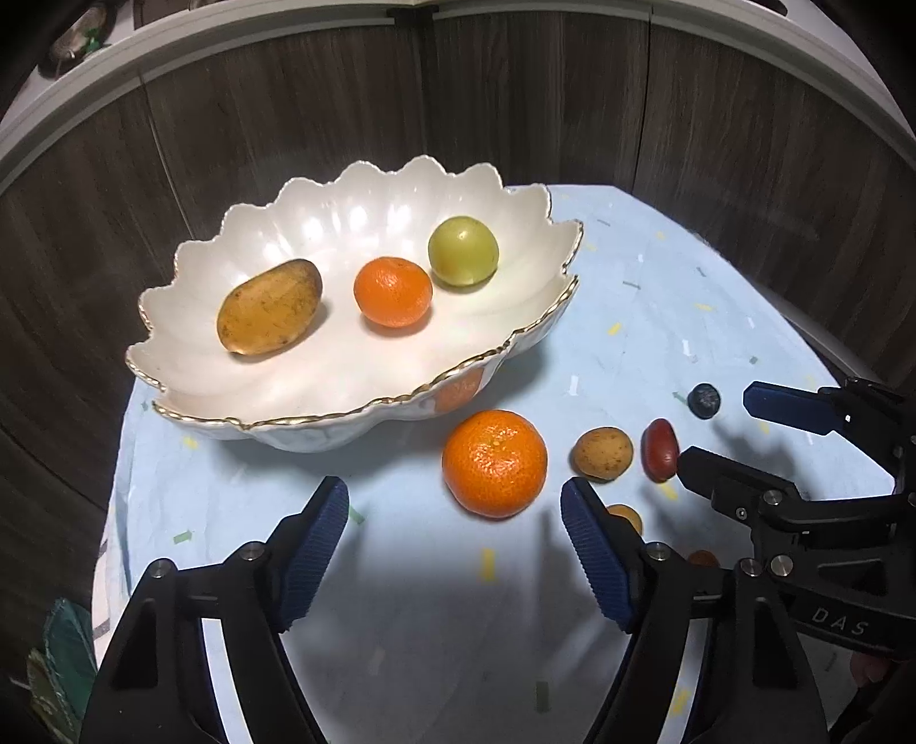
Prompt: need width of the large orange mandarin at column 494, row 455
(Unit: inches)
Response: 1.7

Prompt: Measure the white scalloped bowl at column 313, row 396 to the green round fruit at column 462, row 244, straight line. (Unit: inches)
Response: 5.1

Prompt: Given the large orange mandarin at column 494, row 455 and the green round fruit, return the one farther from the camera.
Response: green round fruit

